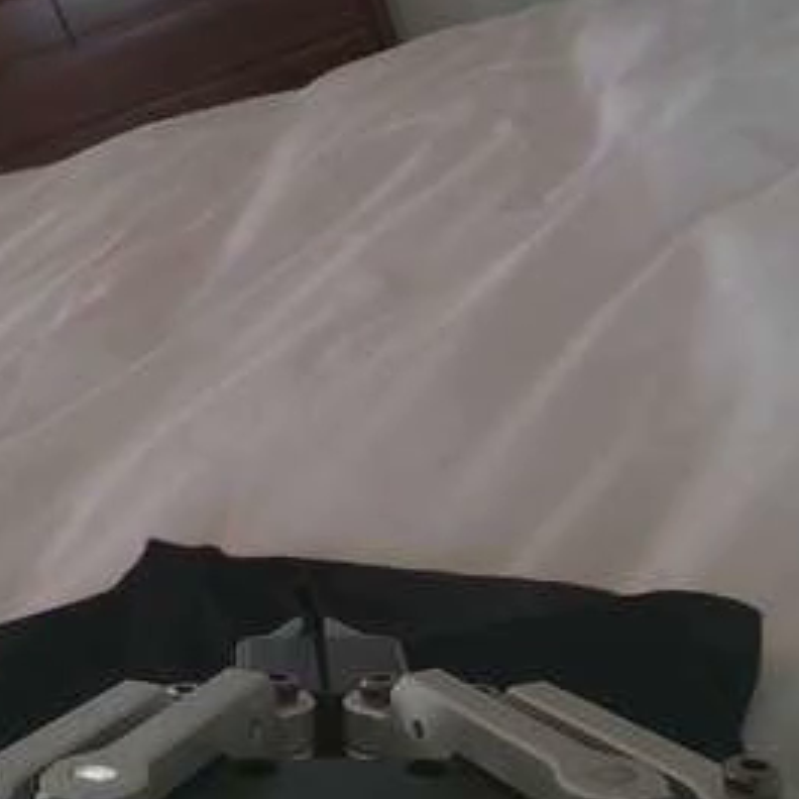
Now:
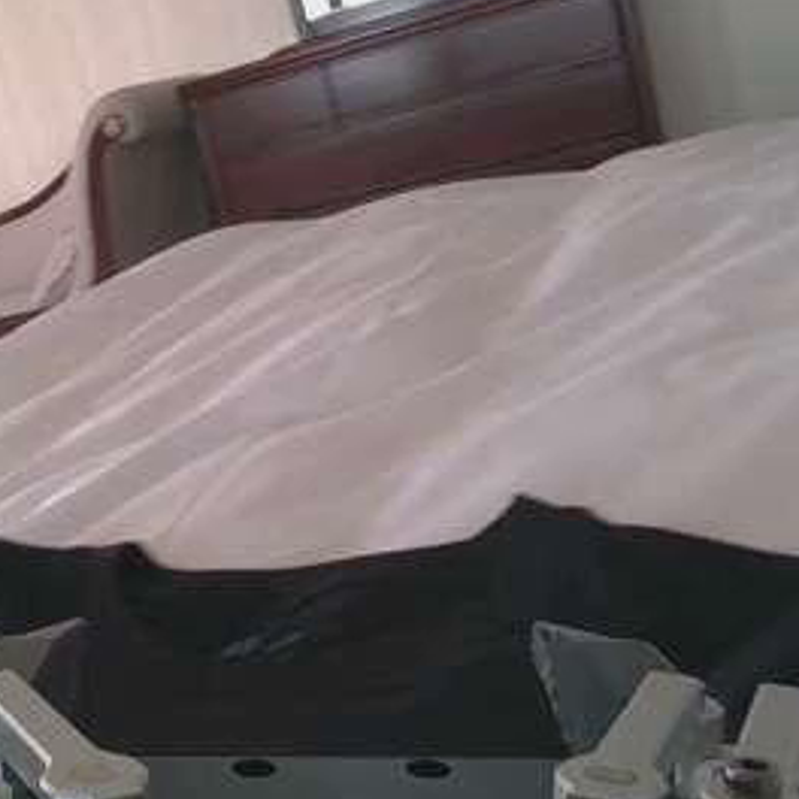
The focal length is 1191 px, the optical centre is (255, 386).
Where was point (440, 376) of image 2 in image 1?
[120, 374]
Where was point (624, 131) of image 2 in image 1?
[361, 27]
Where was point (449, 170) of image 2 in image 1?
[190, 80]
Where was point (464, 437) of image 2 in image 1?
[130, 452]
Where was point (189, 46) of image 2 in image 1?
out of view
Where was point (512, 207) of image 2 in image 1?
[218, 147]
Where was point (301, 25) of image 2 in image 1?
out of view
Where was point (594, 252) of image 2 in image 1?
[282, 203]
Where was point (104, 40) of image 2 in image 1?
out of view
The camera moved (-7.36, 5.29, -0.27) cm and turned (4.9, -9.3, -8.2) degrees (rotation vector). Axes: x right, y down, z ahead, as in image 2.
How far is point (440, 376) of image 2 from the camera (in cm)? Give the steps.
Same point in image 1: (120, 374)
Lens distortion: small
Without the rotation = (120, 374) rotated by (-4.9, 9.3, 8.2) degrees = (309, 470)
Shift in x = 309 - 440 = -131 px
Pixels from centre = 309 - 255 = 54 px
Depth = (focal length * move right - pixels from centre * move ahead) / shift = (1191 * (-7.36) - 54 * (-0.27)) / (-131) = (-8765.76 - (-14.58)) / (-131) = -8751.18 / (-131) = 66.8 cm
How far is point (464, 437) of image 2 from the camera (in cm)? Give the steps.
Same point in image 1: (130, 452)
Lens distortion: small
Without the rotation = (130, 452) rotated by (-4.9, 9.3, 8.2) degrees = (308, 549)
Shift in x = 308 - 464 = -156 px
Pixels from centre = 308 - 255 = 53 px
Depth = (focal length * move right - pixels from centre * move ahead) / shift = (1191 * (-7.36) - 53 * (-0.27)) / (-156) = (-8765.76 - (-14.31)) / (-156) = -8751.45 / (-156) = 56.1 cm
